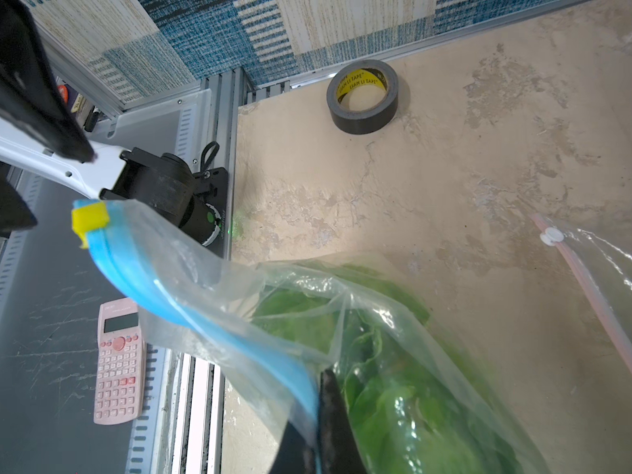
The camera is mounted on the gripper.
- From the camera's view, to reach the pink calculator at (120, 337), which way must the tape roll at (367, 72) travel horizontally?
- Left.
- To get the tape roll at (367, 72) onto the pink calculator at (120, 337), is the required image direction down or up?
- Down.
- If the gripper moves 51 cm forward, will its fingertips undershoot the pink calculator at (120, 337)? Write 1 for yes and 0 for no.
- 0
